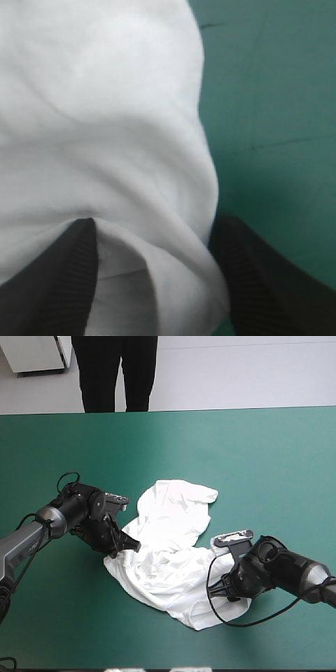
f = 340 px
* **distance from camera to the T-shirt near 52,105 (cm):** 9.7
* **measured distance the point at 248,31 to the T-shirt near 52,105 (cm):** 6.0
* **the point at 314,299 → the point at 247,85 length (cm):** 6.1
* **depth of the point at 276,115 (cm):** 10.8
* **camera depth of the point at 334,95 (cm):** 10.8
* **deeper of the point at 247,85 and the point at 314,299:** point at 247,85
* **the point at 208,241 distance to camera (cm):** 11.8
